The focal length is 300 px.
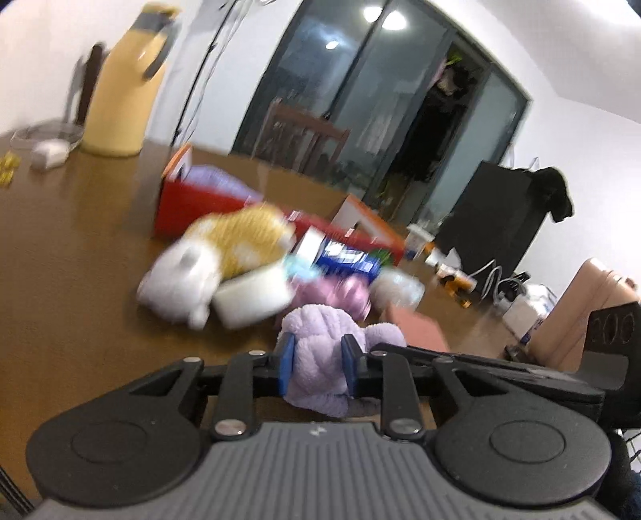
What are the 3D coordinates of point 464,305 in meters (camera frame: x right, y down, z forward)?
(0.289, 0.075, 0.544)

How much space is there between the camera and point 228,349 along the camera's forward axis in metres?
0.216

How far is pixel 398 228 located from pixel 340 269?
0.598 metres

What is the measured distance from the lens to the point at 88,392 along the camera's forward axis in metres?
0.125

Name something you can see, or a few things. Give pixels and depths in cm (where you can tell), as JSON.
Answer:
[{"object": "brown wooden table", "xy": [72, 248], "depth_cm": 21.1}, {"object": "wooden chair", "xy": [304, 135]}]

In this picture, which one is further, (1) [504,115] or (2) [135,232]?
(1) [504,115]

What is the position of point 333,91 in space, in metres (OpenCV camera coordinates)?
(0.103, -1.304, 1.936)

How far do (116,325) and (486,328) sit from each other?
0.570 metres

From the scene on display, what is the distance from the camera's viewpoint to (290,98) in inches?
74.90

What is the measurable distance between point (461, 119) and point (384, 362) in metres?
2.805

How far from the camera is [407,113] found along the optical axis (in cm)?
209.6

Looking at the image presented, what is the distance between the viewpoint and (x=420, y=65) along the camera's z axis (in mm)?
1912

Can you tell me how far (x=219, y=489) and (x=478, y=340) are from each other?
49.1 centimetres

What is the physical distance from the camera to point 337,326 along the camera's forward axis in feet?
0.504

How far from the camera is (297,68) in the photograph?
1.788 metres

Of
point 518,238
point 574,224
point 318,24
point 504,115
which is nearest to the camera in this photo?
point 518,238

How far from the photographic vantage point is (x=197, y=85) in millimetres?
1528

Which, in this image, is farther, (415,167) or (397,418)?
(415,167)
